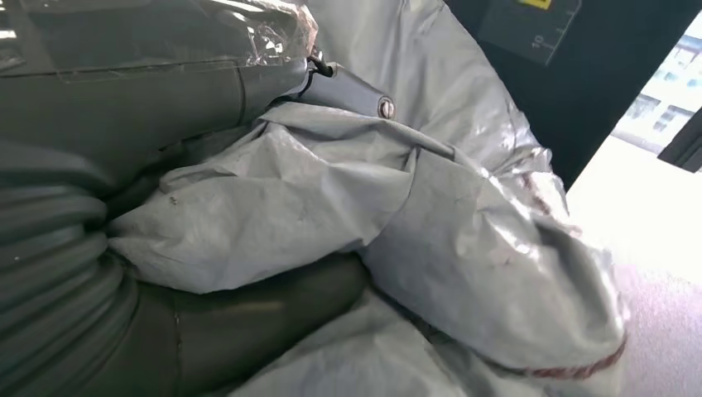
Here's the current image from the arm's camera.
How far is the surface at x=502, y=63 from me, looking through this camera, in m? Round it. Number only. 0.24
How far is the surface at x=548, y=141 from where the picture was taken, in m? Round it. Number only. 0.25
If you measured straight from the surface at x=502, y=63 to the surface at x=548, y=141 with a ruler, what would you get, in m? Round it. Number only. 0.06
